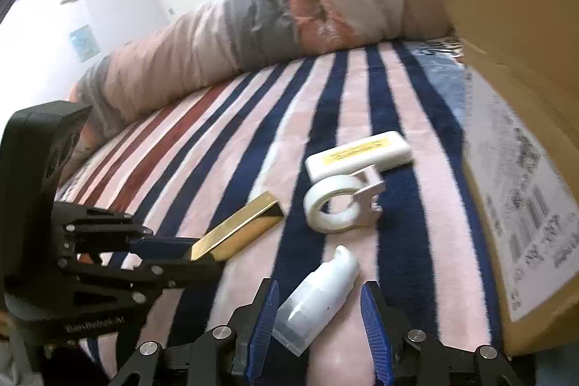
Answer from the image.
Comparing the striped blanket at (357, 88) with the bar, the object at greater depth is the striped blanket.
Comparing the yellow label with the white pump bottle, the nearer to the camera is the white pump bottle.
The depth of the white tape dispenser is 7.2 in.
The real-world width of the white pump bottle is close to 0.9 in.
